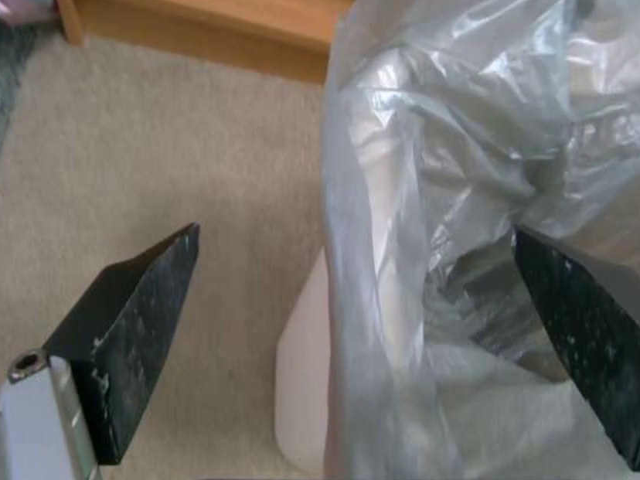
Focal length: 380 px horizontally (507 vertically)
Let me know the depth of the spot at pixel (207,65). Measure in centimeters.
45.4
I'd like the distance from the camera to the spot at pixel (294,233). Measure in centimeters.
42.1
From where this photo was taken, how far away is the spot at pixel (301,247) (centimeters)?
41.8
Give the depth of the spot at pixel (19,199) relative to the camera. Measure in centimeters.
34.2
